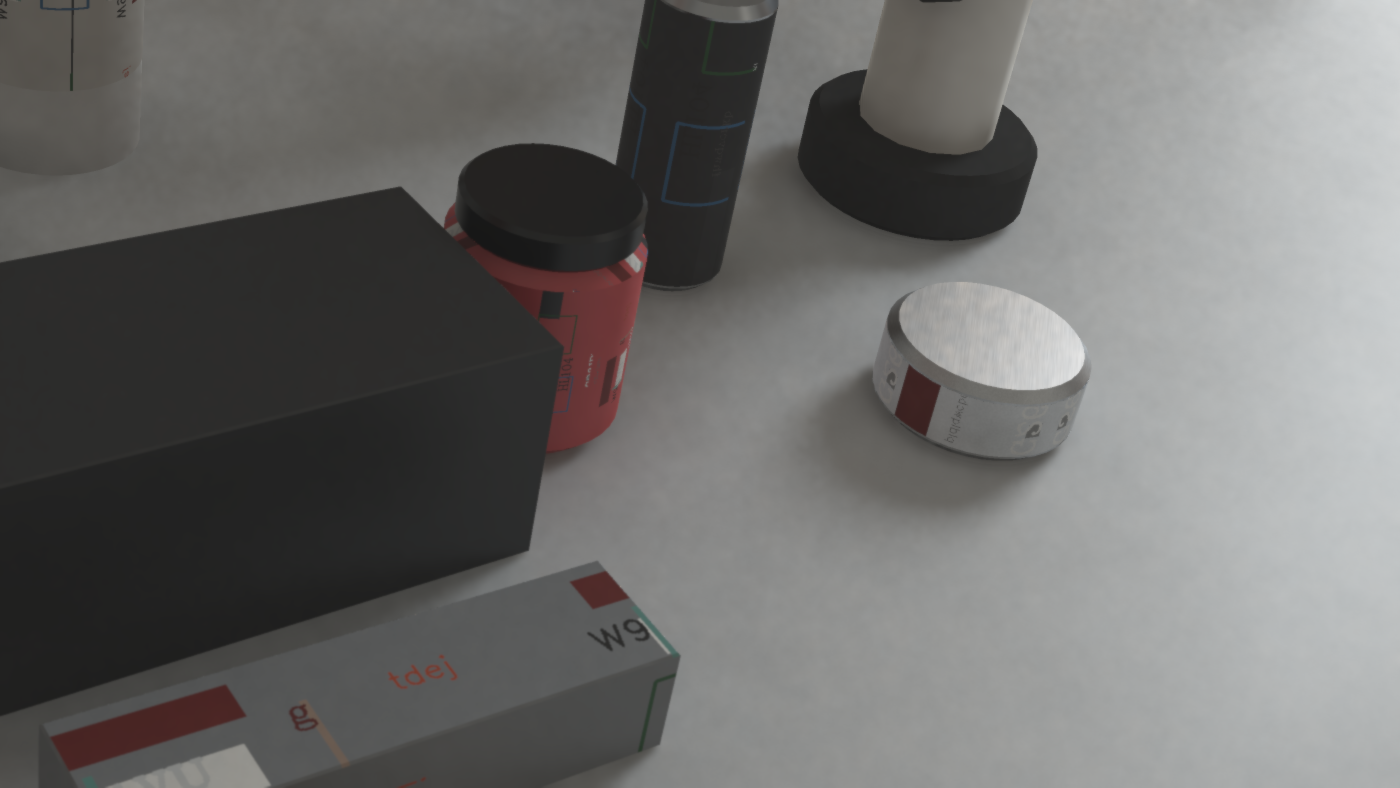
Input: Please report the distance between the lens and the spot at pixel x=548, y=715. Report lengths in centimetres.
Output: 64.1 cm
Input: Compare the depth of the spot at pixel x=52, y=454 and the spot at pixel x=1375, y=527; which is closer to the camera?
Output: the spot at pixel x=52, y=454
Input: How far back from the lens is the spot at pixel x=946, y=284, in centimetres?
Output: 88.7 cm
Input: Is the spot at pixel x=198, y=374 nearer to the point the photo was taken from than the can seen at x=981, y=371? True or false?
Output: true
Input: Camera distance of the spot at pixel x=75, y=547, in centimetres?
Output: 62.3 cm
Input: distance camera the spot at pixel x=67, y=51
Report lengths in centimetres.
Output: 86.6 cm
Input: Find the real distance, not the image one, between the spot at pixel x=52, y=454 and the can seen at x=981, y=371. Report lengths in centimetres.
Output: 37.5 cm
